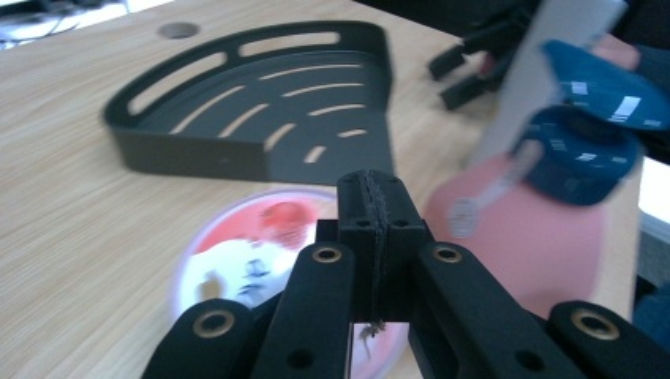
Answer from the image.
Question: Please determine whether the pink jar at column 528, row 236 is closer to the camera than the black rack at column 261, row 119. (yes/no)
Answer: yes

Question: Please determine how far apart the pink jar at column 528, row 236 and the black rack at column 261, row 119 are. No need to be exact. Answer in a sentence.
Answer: It's about 0.25 meters.

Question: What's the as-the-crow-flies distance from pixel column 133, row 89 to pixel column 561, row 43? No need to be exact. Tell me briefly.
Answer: Roughly 0.29 meters.

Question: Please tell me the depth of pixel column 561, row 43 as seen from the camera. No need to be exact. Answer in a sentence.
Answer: It's roughly 0.12 meters from the lens.

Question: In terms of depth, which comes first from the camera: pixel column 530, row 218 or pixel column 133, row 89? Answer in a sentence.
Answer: Pixel column 530, row 218 sits closer.

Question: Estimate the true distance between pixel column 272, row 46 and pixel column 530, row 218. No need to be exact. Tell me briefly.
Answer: Around 0.36 meters.

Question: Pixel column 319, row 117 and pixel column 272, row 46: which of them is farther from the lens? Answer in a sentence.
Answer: Pixel column 272, row 46 is the farther one.

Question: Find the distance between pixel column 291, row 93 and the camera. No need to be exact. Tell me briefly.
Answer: Maybe 0.35 meters.

